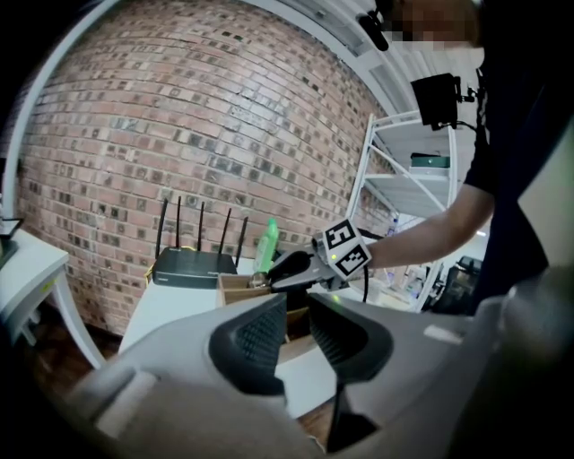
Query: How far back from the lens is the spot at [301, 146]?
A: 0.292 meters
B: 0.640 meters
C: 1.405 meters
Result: B
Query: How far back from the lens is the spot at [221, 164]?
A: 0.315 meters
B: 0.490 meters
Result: B
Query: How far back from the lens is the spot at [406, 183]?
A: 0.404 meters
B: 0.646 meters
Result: B
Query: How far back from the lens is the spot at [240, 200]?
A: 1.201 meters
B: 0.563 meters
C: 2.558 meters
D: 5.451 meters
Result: B
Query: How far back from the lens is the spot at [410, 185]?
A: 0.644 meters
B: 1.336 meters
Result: A
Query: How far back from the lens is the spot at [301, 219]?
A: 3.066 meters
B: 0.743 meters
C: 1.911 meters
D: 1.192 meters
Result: B
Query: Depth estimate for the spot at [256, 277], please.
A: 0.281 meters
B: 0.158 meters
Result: A
